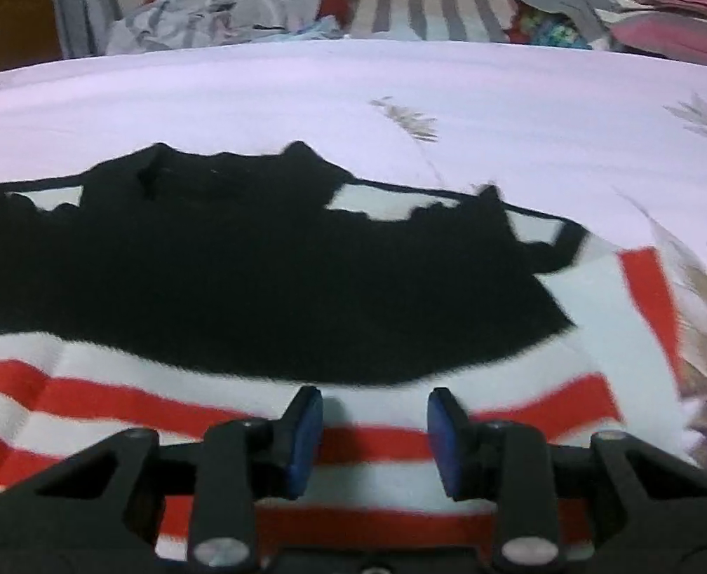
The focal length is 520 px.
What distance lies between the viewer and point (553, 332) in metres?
0.18

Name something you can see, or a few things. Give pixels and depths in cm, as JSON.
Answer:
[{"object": "bedsheet", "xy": [319, 99], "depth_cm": 34.5}]

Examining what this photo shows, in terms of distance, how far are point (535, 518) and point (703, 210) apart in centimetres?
26.2

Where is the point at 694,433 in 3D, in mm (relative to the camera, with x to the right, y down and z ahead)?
(129, 57, 163)

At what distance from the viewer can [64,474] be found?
7.2 cm

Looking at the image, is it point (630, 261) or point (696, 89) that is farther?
point (696, 89)

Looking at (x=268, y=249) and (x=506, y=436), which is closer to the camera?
(x=506, y=436)

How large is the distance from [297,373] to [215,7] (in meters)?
1.22

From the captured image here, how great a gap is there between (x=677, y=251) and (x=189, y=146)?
0.951ft

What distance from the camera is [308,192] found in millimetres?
264

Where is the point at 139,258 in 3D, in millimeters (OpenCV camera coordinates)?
(-104, -13, 240)

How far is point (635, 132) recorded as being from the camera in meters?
0.30

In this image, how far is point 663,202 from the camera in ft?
0.83

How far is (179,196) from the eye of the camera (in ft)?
0.89

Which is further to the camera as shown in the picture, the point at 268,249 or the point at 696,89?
the point at 696,89

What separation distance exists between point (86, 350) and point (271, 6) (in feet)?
4.04

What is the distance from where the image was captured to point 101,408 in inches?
6.56

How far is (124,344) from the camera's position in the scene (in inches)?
7.39
